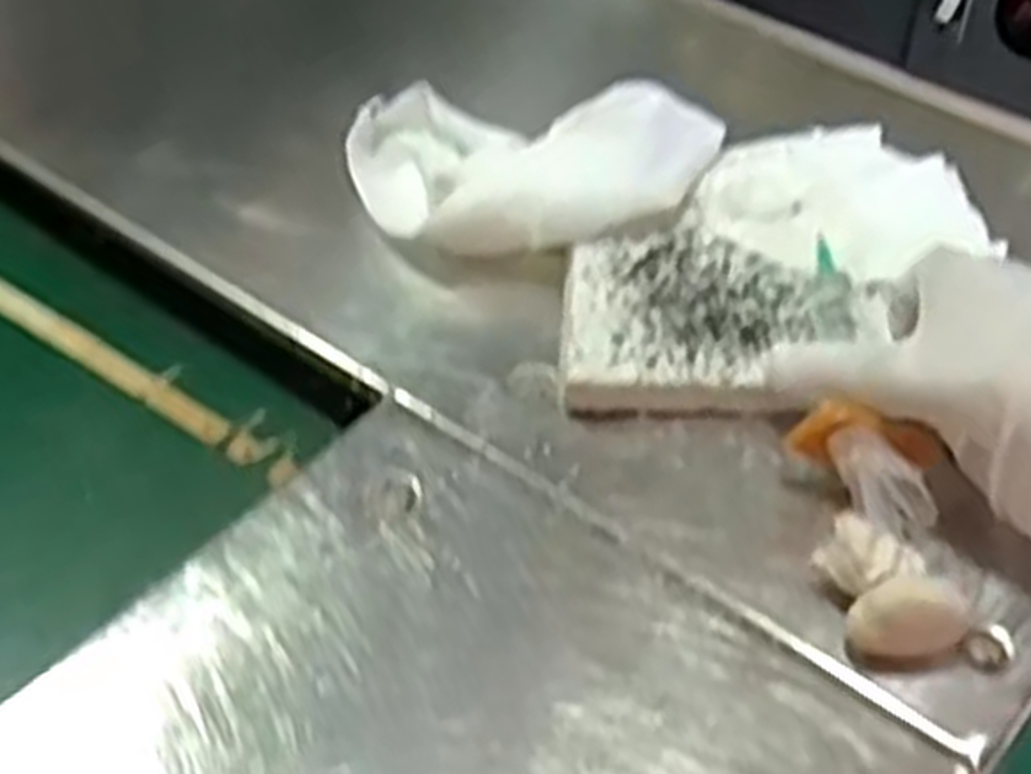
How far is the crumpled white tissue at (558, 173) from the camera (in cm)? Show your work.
Edges: (345, 156), (719, 151)
Actual size ≈ 15.0 cm
Size in pixels = √((719 − 345)² + (156 − 151)²) = 374 px
Focal length ≈ 1360 px
Depth = focal length × actual size / size in pixels = 1360 × 15.0 / 374 = 54.5 cm
